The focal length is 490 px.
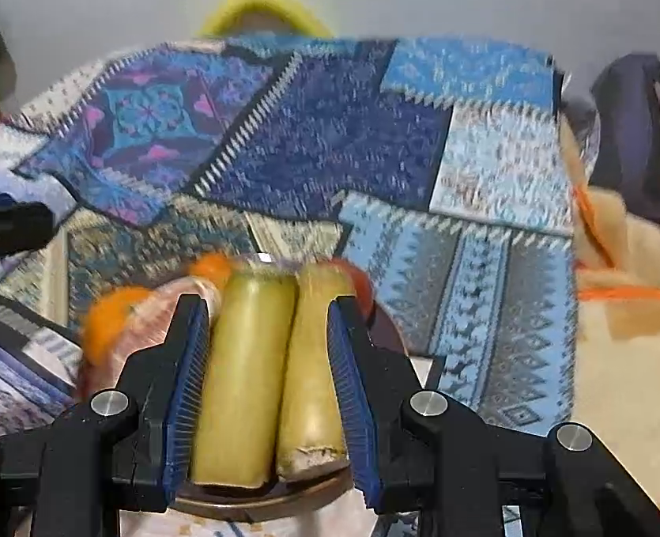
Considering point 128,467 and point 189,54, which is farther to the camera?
point 189,54

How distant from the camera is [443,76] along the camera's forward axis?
1.577ft

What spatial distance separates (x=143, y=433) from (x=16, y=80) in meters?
1.74

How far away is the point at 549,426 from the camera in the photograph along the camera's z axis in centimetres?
24.2

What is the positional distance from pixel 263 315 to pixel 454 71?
0.38 meters

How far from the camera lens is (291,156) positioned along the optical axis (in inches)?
17.86

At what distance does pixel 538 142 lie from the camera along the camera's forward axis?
16.31 inches

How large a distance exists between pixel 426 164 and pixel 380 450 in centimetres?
36.9

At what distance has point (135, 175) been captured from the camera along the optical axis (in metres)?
0.43

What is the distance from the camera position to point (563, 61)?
1209 millimetres

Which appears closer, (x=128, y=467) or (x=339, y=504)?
(x=128, y=467)

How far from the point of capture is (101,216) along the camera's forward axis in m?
0.40

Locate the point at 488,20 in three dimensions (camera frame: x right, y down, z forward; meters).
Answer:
(0.452, -0.646, 1.150)

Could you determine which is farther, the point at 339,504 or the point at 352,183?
the point at 352,183

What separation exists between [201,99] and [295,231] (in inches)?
9.12

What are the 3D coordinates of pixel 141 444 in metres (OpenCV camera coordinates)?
(-0.030, 0.031, 0.074)

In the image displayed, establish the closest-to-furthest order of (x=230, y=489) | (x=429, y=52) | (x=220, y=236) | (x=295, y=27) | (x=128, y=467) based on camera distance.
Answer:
(x=128, y=467), (x=230, y=489), (x=220, y=236), (x=429, y=52), (x=295, y=27)

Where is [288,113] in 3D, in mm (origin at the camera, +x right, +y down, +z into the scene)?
(-42, -163, 496)

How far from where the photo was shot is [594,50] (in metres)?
1.17

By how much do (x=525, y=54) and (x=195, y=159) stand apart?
0.39 metres

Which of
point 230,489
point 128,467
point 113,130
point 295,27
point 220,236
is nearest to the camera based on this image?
point 128,467

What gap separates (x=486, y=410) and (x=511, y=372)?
0.03 m

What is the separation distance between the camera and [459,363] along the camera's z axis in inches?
11.12
